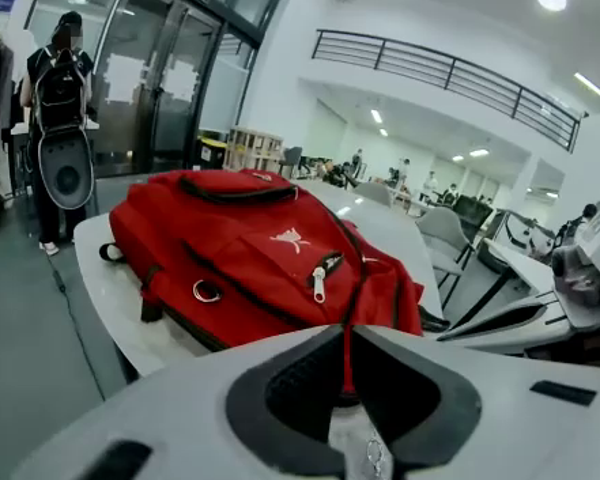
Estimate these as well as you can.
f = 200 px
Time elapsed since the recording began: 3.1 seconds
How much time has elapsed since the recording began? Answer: The elapsed time since the recording began is 3.1 seconds.
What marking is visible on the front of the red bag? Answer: A small white logo resembling a leaping animal is visible on the front of the red bag.
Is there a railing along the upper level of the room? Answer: Yes, there is.
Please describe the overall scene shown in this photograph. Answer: The photograph shows a bright, spacious indoor area with white walls, tables and chairs, viewed from just behind a gripper. A red bag rests on a white table in the foreground, while a person wearing a dark bag stands near glass doors on the left. Further people and furniture are visible in the background beneath an upper level.
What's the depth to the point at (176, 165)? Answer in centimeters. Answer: Depth: 298 centimeters.
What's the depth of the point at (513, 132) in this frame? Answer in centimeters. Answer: Approximately 225 centimeters.
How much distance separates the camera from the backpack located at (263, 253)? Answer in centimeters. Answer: It's 23 centimeters away.
